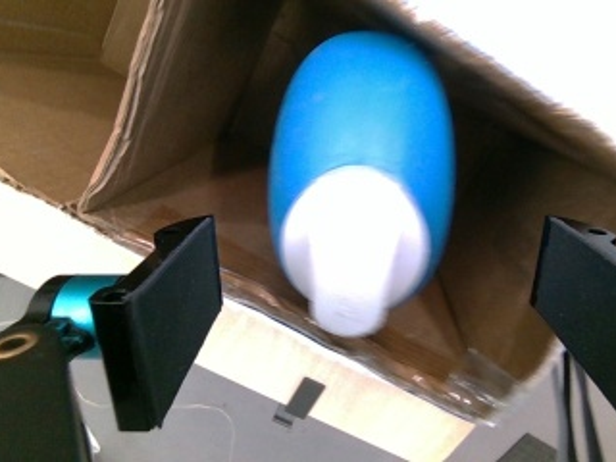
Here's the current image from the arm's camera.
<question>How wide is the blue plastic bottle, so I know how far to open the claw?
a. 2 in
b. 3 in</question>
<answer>a</answer>
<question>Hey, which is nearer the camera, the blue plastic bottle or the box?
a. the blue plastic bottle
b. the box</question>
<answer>a</answer>
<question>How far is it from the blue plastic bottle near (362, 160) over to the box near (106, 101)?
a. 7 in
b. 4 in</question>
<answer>a</answer>
